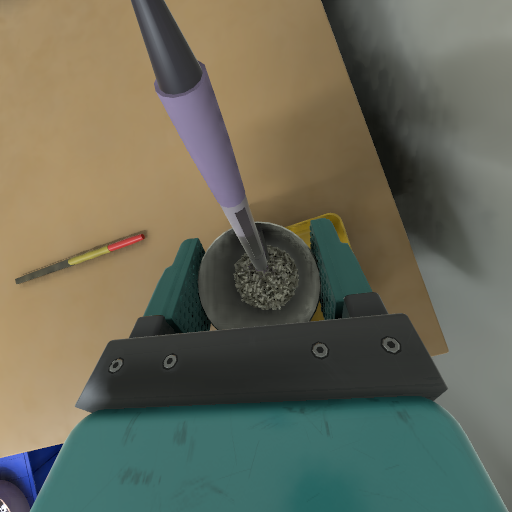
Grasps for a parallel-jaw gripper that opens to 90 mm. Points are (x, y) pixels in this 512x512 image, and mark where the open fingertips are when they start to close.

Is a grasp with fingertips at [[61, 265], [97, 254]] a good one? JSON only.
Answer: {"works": false, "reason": "too_narrow"}

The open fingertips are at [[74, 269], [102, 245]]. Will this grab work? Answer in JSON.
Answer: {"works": false, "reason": "slips"}

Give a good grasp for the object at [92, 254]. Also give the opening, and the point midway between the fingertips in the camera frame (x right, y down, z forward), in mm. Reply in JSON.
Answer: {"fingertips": [[75, 247], [82, 272]], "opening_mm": 32, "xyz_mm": [-220, 5, 271]}

